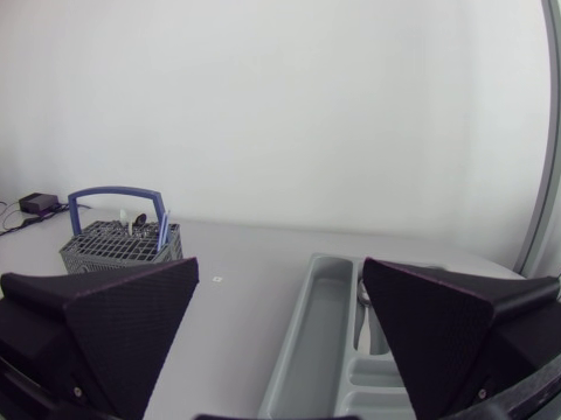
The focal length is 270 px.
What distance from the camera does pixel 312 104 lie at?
64.4cm

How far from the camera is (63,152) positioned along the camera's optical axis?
32.37 inches

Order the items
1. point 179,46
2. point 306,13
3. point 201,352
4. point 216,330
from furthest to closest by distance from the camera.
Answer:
point 179,46, point 306,13, point 216,330, point 201,352

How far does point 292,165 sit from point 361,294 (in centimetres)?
39.3

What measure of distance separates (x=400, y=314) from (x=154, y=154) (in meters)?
0.838

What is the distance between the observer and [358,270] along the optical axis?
477mm

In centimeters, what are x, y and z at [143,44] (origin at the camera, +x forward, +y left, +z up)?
(63.3, 43.5, 51.2)

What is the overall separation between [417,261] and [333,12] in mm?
676

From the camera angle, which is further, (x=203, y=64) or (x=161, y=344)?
(x=203, y=64)

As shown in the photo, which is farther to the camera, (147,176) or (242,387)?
(147,176)

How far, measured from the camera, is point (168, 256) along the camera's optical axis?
421 mm

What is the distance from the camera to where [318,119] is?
65.7 centimetres

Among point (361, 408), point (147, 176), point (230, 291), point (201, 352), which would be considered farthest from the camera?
point (147, 176)

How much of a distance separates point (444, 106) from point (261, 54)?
51.7cm

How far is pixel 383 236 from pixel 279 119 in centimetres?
43.5

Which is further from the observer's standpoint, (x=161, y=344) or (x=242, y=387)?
(x=242, y=387)

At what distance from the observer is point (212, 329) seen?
40.0 centimetres

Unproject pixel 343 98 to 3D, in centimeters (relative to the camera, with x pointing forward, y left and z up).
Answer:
(62.7, -16.0, 28.5)

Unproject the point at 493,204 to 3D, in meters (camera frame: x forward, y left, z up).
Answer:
(0.652, -0.683, 0.007)

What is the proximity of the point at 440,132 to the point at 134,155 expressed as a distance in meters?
0.934

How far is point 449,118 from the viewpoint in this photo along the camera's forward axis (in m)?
0.593

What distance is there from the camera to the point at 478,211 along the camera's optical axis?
2.198 feet

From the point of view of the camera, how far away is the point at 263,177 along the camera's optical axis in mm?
737
